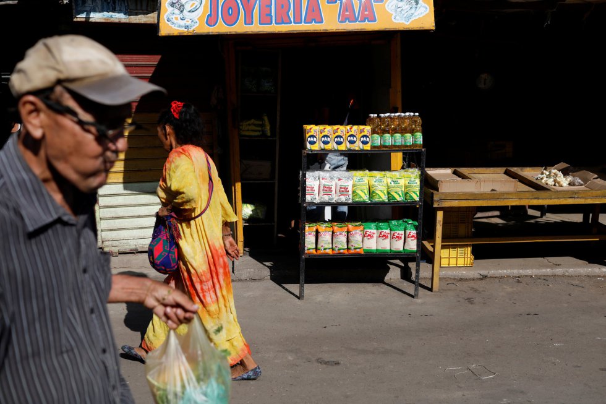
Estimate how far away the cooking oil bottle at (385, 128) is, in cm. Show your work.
Edges: (384, 113), (386, 147)
Actual span ≈ 35.2 cm
Apparent span = √((386 - 384)² + (147 - 113)²) = 34 px
Focal length ≈ 580 px
Distance = focal length × actual span / apparent span = 580 × 35.2 / 34 = 600.5 cm
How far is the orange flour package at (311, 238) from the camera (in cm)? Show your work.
Edges: (310, 223), (310, 254)
Actual span ≈ 31.6 cm
Apparent span = 254 - 223 = 31 px
Distance = focal length × actual span / apparent span = 580 × 31.6 / 31 = 591.2 cm
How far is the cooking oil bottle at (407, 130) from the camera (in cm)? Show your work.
Edges: (407, 112), (407, 147)
Actual span ≈ 35.5 cm
Apparent span = 147 - 112 = 35 px
Distance = focal length × actual span / apparent span = 580 × 35.5 / 35 = 588.3 cm
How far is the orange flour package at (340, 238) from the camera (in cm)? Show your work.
Edges: (339, 222), (339, 253)
Actual span ≈ 31.5 cm
Apparent span = 253 - 222 = 31 px
Distance = focal length × actual span / apparent span = 580 × 31.5 / 31 = 589.4 cm
